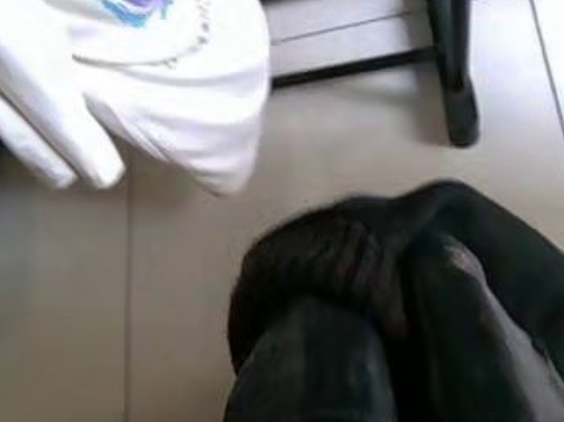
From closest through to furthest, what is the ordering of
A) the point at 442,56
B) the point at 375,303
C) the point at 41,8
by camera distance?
the point at 375,303 < the point at 41,8 < the point at 442,56

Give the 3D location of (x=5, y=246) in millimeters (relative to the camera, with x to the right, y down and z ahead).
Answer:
(-353, 46, 835)

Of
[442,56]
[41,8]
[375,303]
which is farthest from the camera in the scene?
[442,56]

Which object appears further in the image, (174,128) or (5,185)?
(5,185)

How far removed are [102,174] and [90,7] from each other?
10.3 centimetres

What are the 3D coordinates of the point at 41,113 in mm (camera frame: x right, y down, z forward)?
(-141, -56, 392)

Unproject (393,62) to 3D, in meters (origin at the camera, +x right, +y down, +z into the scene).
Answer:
(0.124, -0.164, 0.757)

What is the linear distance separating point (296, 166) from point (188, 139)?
0.271m

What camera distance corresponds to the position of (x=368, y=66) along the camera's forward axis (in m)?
0.764

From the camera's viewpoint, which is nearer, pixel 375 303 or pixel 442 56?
pixel 375 303

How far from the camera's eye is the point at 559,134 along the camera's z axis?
691 mm

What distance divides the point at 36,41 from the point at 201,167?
0.182 meters

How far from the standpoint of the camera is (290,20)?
0.847 m

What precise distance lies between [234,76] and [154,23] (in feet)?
0.271

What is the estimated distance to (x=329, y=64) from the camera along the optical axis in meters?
0.803

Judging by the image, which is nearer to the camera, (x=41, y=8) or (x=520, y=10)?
(x=41, y=8)

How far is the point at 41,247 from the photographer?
32.28 inches

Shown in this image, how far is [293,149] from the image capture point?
771 millimetres

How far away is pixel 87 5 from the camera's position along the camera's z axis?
0.419m

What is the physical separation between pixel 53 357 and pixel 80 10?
1.551 feet

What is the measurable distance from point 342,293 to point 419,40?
0.756m

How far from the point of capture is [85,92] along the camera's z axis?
0.422m

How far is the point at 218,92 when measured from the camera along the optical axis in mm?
515
